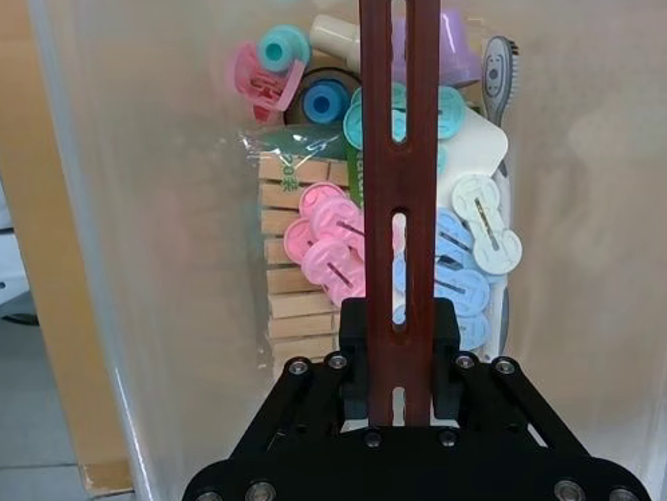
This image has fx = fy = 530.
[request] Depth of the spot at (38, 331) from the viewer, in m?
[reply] 0.855 metres
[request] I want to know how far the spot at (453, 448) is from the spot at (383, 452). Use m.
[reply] 0.016 metres
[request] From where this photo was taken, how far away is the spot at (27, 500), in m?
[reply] 0.948 metres
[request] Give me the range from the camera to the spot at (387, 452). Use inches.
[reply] 4.6 inches
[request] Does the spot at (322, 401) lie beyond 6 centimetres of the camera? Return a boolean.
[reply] true
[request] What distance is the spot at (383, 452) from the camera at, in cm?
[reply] 11.7 centimetres
